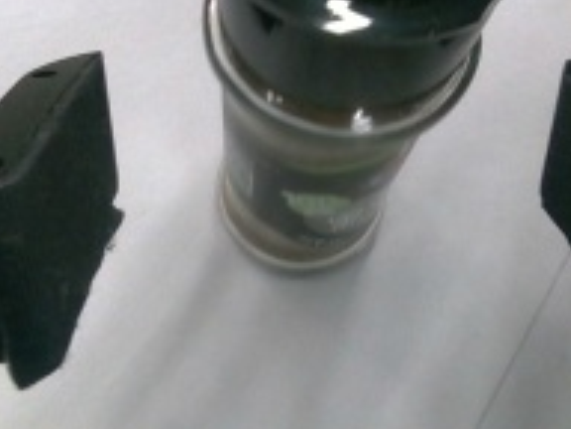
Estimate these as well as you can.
The actual distance between point [1, 338] and point [289, 135] is close to 1.9 in.
Between point [22, 332] and point [162, 320], the greater distance from the camera belongs to point [162, 320].
Between point [563, 382] and point [22, 332], the distance is 5.0 in.
From the viewpoint of this photo, point [1, 338] is 3.3 in away.
Of the pair point [334, 358] and point [289, 135], the one farther out is point [334, 358].
